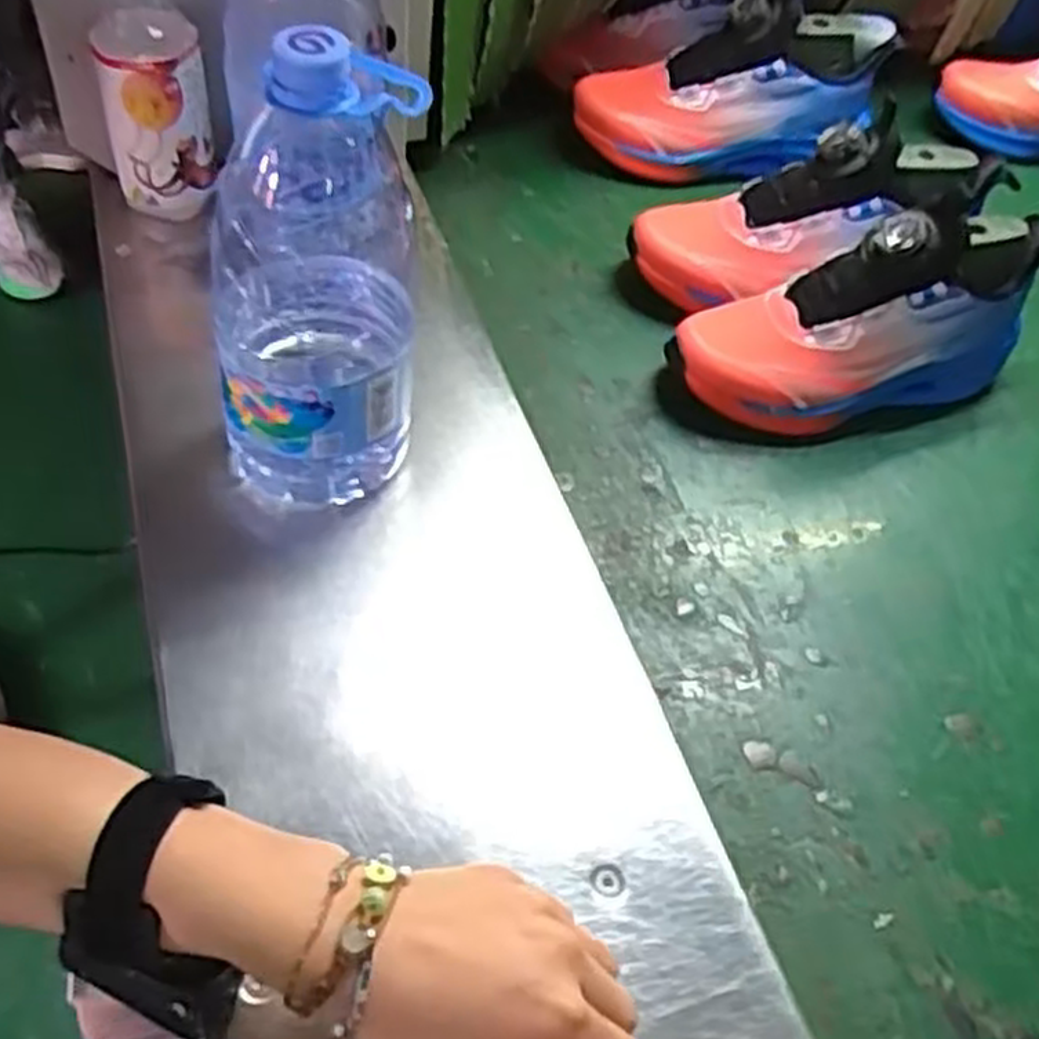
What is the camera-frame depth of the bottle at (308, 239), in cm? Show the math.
Opposite edges: (326, 27), (302, 505)
Physical size across the view ≈ 23.8 cm
Apparent size = sqrt((326 - 302)^2 + (505 - 27)^2) = 479 px
Focal length ≈ 1040 px
Distance = focal length * physical size / apparent size = 1040 * 23.8 / 479 = 51.7 cm
